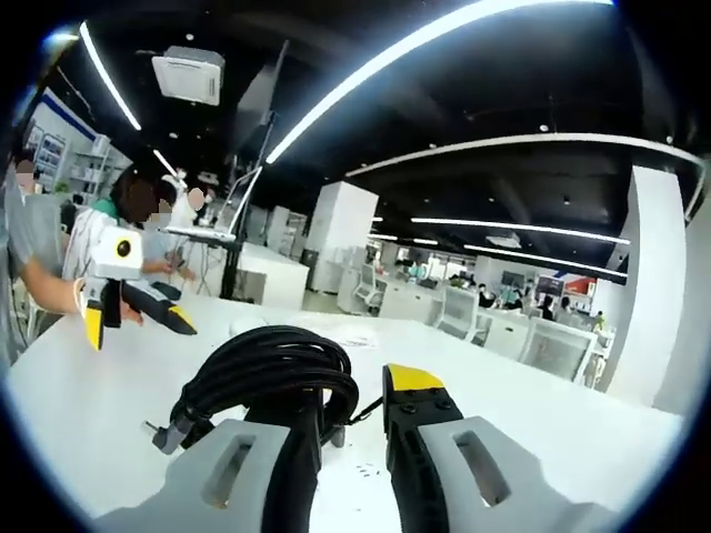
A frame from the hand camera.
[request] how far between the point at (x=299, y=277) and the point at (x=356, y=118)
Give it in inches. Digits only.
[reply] 88.3
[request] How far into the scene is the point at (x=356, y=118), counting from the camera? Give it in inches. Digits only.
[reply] 107.8
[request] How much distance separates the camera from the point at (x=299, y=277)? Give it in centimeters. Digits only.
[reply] 222.8
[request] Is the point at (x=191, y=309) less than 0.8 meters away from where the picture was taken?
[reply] yes
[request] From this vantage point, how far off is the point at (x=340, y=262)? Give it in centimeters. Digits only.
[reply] 469.9
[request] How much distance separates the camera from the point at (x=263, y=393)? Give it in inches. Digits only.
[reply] 2.9
